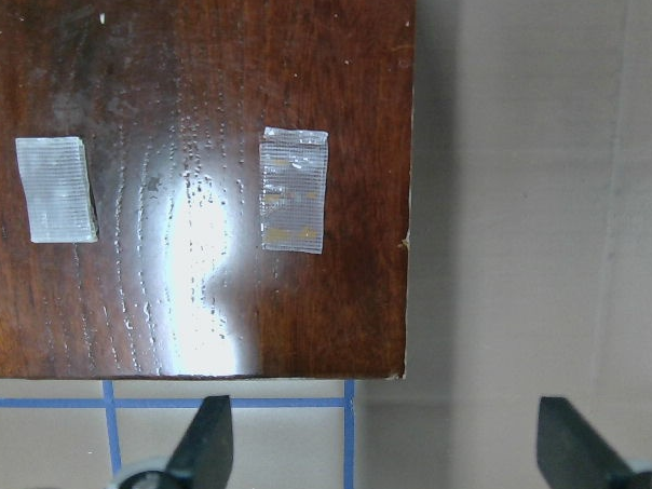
When the point at (555, 10) and the point at (318, 254) are compared by distance to the camera, the closer is the point at (318, 254).
Measured in 3D, the distance from the point at (318, 254) to the point at (178, 415) is 33.0 centimetres.
The distance from the camera to the point at (463, 58) comes out to 43.1 centimetres.
